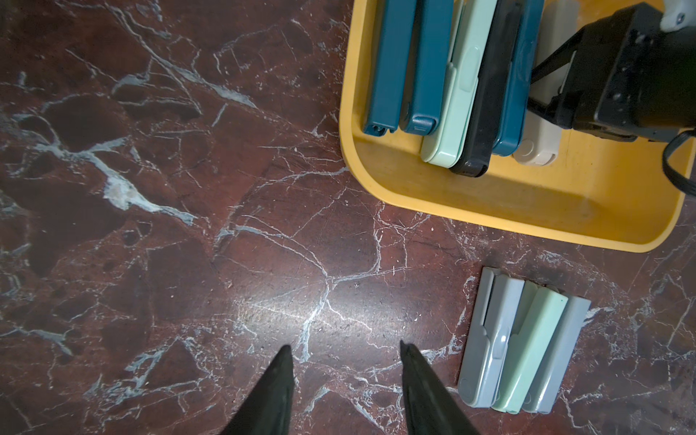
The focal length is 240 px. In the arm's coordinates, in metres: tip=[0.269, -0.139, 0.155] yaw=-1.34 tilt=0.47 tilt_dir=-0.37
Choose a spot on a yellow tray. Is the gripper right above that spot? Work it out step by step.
Yellow tray: at (603, 198)
Going straight down, the gripper lands at: (306, 260)
Offset right in the picture ≈ 0.352 m
Offset up in the picture ≈ 0.052 m
Picture right, in the arm's axes = (cos(yaw), sin(yaw)) = (cos(-1.34), sin(-1.34)) = (0.229, -0.973)
Picture up, in the arm's axes = (-sin(yaw), cos(yaw)) = (0.973, 0.229)
Move = offset right × picture right + offset up × picture up = 0.352 × (0.229, -0.973) + 0.052 × (0.973, 0.229) = (0.131, -0.331) m
New position = tip + move = (0.269, -0.139) + (0.131, -0.331) = (0.400, -0.470) m
Length of the move = √(0.131² + (-0.331)²) = 0.356 m
Lined up (within 0.02 m)? 0.356 ≥ 0.02, so no
